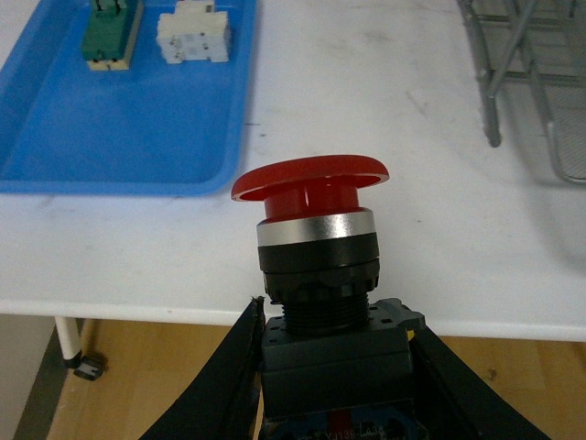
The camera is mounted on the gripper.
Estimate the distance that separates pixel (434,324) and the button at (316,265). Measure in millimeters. 260 millimeters
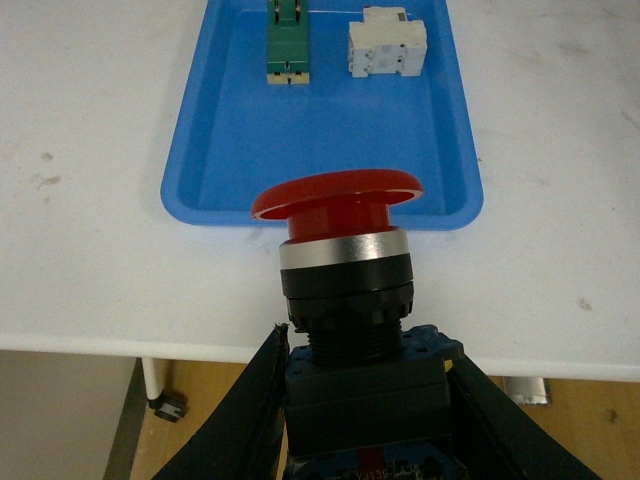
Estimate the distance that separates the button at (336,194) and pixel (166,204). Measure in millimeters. 273 millimeters
